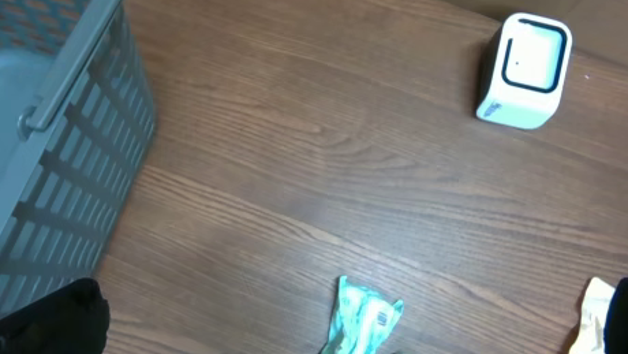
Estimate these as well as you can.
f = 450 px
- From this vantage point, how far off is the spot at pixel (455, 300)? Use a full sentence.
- The spot at pixel (455, 300) is at a depth of 20.6 in.
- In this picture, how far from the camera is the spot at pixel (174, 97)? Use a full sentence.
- From where the picture was taken, the spot at pixel (174, 97) is about 22.2 in away.
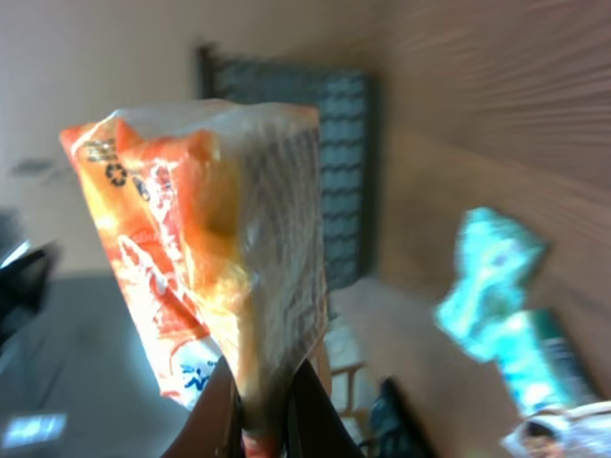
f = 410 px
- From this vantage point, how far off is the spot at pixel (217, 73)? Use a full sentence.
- The spot at pixel (217, 73) is at a depth of 20.9 in.
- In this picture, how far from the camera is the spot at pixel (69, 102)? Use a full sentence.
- From where the picture was taken, the spot at pixel (69, 102) is about 31.9 in away.
